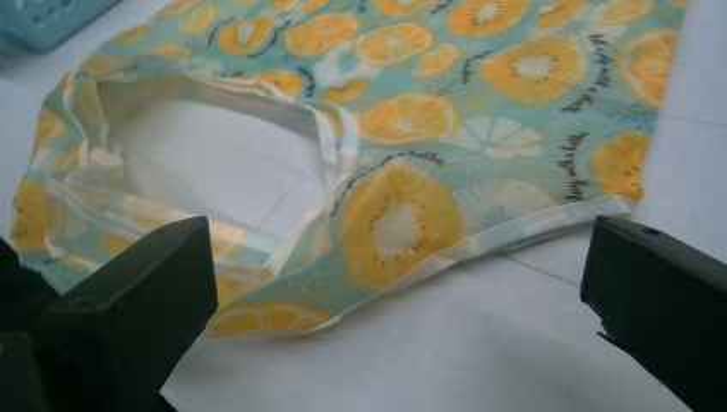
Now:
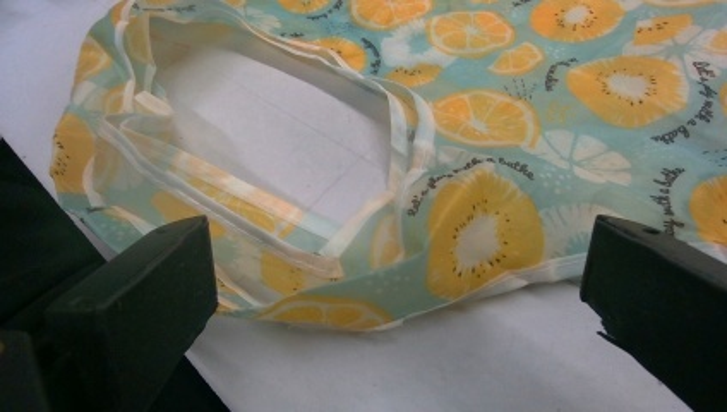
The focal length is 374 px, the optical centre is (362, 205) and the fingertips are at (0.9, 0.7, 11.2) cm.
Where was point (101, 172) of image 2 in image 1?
[54, 226]
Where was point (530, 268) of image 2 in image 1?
[453, 247]
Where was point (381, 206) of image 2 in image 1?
[317, 215]
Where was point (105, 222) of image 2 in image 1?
[60, 270]
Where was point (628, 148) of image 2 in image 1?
[539, 123]
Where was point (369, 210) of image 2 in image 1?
[306, 220]
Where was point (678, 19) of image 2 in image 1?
[573, 0]
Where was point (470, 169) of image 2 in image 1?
[383, 165]
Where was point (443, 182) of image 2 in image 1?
[358, 182]
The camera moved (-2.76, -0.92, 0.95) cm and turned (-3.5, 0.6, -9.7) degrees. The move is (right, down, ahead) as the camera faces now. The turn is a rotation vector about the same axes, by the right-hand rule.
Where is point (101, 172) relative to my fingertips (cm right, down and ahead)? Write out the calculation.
Match in image 1: (54, 226)
Lens distortion: small
With the camera's turn undone = (54, 226) rotated by (3.5, -0.6, 9.7) degrees = (49, 150)
Shift in x = 49 − 101 = -52 px
Pixels from centre = 49 − 362 = -313 px
Depth = (focal length × move right − pixels from centre × move ahead) / shift = (374 × (-2.76) − (-313) × 0.95) / (-52) = (-1032.24 − (-297.35)) / (-52) = -734.89 / (-52) = 14.1 cm
Right of the camera ≈ -10.0 cm
Down from the camera ≈ -1.2 cm
From the fingertips = (right, down, depth) − fingertips = (-10.0, -1.2, 14.1) − (0.9, 0.7, 11.2) = (-10.9, -1.9, 2.9) cm
Between the fingers? no
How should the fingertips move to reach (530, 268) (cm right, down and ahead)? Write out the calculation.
Match in image 1: (453, 247)
Lens distortion: small
With the camera's turn undone = (453, 247) rotated by (3.5, -0.6, 9.7) degrees = (442, 238)
Shift in x = 442 − 530 = -88 px
Pixels from centre = 442 − 362 = 80 px
Depth = (focal length × move right − pixels from centre × move ahead) / shift = (374 × (-2.76) − 80 × 0.95) / (-88) = (-1032.24 − 76) / (-88) = -1108.24 / (-88) = 12.6 cm
Right of the camera = (x − centre x) × depth / focal length = (530 − 362) × 12.6 / 374 = 5.7 cm
Down from the camera = (y − centre y) × depth / focal length = (268 − 205) × 12.6 / 374 = 2.1 cm
From the fingertips = (right, down, depth) − fingertips = (5.7, 2.1, 12.6) − (0.9, 0.7, 11.2) = (4.8, 1.4, 1.4) cm
Between the fingers? maybe
